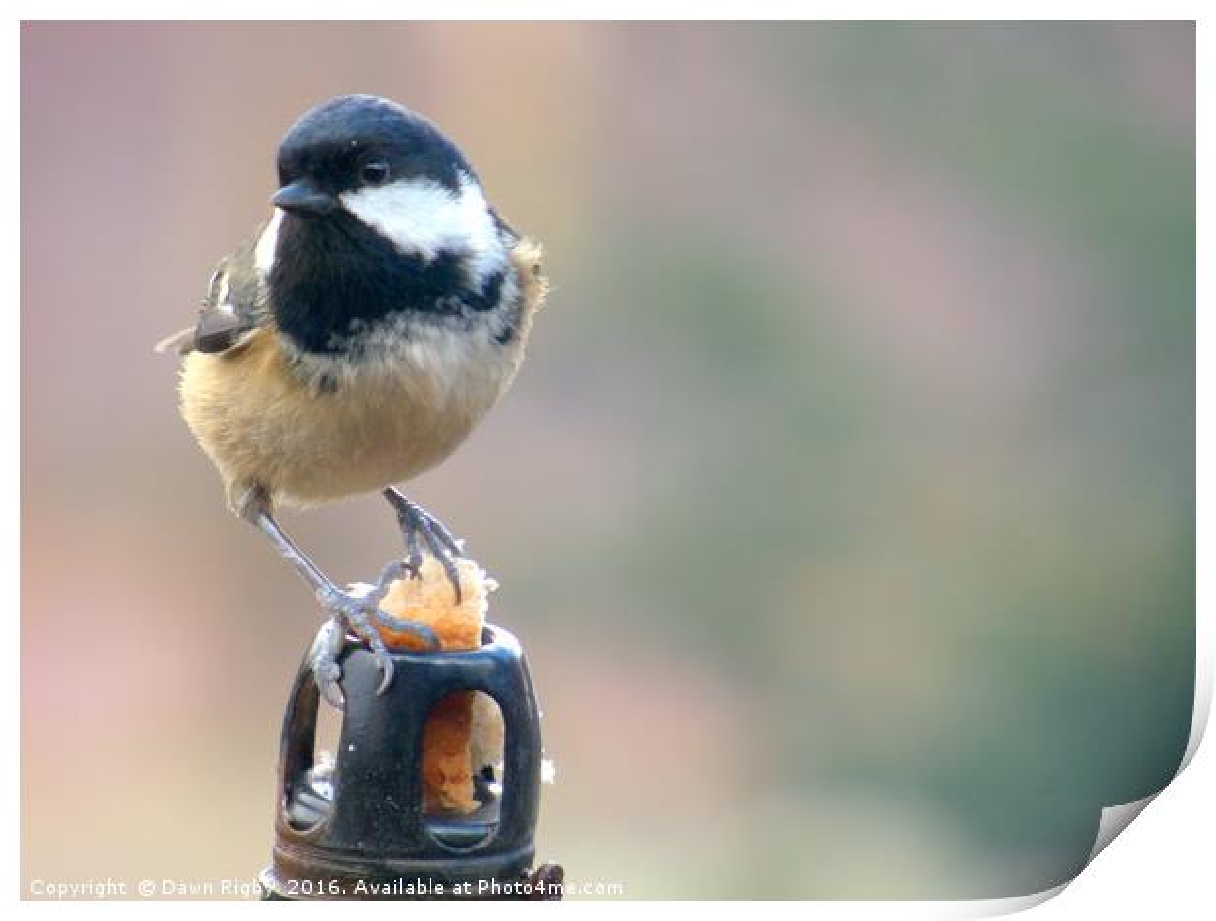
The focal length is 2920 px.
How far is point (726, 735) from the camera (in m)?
0.556
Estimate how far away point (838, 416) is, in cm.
58.0
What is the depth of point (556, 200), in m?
0.549
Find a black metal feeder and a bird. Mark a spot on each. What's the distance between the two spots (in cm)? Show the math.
Black metal feeder: pixel (387, 798), depth ≈ 38.9 cm
Bird: pixel (357, 347), depth ≈ 41.7 cm
Offset across the image ≈ 6.1 cm
Depth offset = 41.7 − 38.9 = 2.8 cm
Distance = √(offset across the image² + depth offset²) = √(6.1² + 2.8²) = 6.7 cm
